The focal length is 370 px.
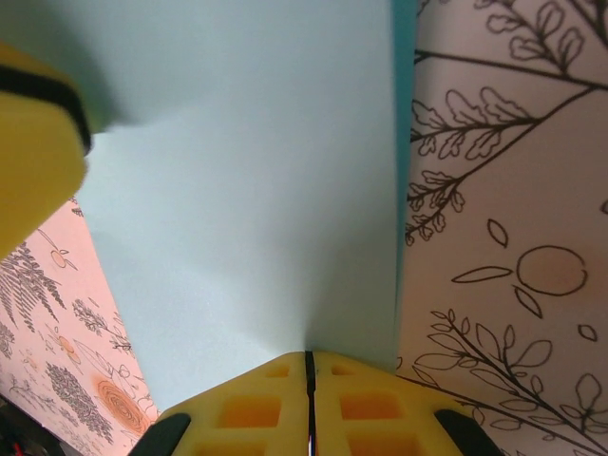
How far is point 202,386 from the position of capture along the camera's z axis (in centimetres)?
12.5

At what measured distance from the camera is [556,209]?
5.2cm

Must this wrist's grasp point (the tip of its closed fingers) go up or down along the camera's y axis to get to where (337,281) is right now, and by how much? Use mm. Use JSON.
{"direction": "up", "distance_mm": 25}

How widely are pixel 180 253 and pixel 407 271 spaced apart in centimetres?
5.9

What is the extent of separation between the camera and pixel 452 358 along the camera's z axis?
0.072m

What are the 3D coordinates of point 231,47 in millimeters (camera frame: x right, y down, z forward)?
(-13, -31, 64)

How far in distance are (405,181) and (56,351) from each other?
218 millimetres

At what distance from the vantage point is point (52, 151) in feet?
0.207

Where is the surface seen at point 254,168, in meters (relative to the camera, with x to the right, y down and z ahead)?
(-0.010, -0.012, 0.073)

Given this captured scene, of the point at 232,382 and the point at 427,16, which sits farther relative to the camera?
the point at 232,382

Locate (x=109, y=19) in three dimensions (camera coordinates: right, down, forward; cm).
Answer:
(-3.9, -4.1, 7.3)

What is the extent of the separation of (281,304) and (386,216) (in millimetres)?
36

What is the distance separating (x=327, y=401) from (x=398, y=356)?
0.067 ft

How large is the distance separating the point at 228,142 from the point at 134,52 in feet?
0.088

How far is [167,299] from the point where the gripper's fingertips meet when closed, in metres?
0.049

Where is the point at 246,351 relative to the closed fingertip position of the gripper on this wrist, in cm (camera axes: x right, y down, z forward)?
(-1.8, -0.1, 0.9)

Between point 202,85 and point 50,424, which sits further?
point 50,424

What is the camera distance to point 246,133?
0.230 ft

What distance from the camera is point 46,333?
194 mm

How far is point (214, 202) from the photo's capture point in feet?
0.271

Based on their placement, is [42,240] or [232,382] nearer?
[232,382]

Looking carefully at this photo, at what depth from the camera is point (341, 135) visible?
62 mm

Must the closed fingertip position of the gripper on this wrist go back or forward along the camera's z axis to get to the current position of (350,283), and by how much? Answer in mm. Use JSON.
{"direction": "back", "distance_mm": 18}

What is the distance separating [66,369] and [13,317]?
0.044m

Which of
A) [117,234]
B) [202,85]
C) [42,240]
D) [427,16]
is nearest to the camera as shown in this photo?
[427,16]

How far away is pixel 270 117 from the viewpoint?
6.6cm

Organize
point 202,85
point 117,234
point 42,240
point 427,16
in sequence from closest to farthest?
point 427,16
point 202,85
point 117,234
point 42,240
